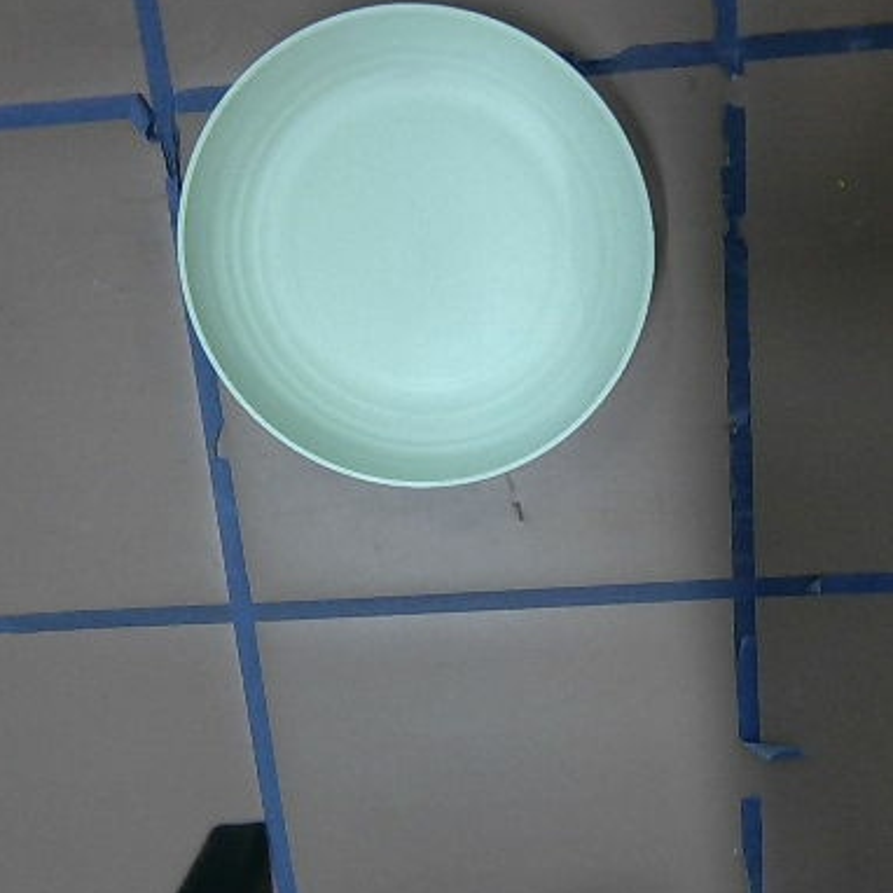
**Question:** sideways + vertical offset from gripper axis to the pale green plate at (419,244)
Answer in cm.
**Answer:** left 5.5cm, up 11.6cm

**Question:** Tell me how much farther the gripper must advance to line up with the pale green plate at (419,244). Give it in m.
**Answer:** 0.329m

